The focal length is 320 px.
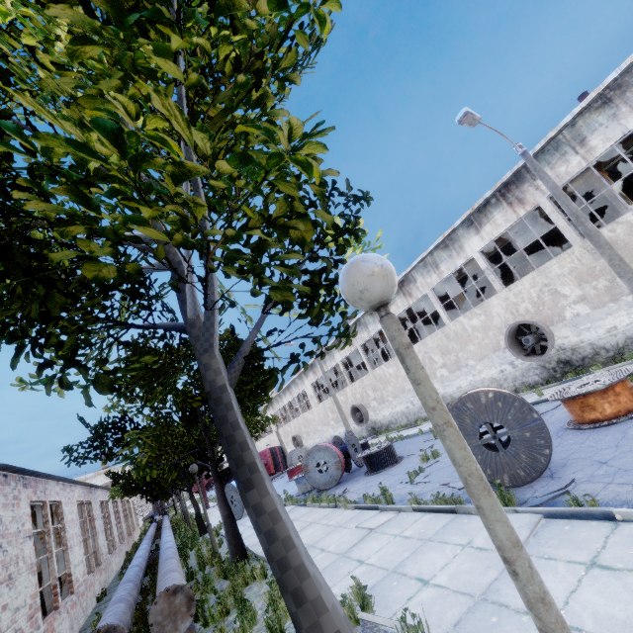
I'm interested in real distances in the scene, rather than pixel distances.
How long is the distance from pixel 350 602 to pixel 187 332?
4756 mm

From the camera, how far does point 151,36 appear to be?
10.9ft

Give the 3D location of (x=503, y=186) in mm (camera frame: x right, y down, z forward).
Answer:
(9725, -6748, 16422)

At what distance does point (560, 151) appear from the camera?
14211 mm

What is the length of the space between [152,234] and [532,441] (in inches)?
313

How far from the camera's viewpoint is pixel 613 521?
14.5ft

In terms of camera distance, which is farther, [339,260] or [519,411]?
[519,411]

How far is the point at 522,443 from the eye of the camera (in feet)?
22.2

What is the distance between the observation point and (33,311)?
3.38 meters

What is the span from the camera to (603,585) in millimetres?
3508

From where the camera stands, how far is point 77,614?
438 inches

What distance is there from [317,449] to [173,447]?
7.53 m

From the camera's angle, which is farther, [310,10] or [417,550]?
[417,550]

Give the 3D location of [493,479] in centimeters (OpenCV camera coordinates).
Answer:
(387, 357, 695)

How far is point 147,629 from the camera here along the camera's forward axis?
24.2 ft

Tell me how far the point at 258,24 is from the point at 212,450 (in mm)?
11853

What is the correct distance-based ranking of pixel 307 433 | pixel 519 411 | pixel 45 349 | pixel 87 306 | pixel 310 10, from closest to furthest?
pixel 310 10
pixel 87 306
pixel 45 349
pixel 519 411
pixel 307 433

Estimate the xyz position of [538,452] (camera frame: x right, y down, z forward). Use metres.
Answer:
(4.65, 2.85, 6.62)

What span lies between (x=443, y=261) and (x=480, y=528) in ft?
55.8

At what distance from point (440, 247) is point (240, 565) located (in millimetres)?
18962

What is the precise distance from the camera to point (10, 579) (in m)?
7.32

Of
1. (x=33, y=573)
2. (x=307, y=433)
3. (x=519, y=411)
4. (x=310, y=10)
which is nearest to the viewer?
(x=310, y=10)

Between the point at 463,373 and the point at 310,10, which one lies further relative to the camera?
the point at 463,373
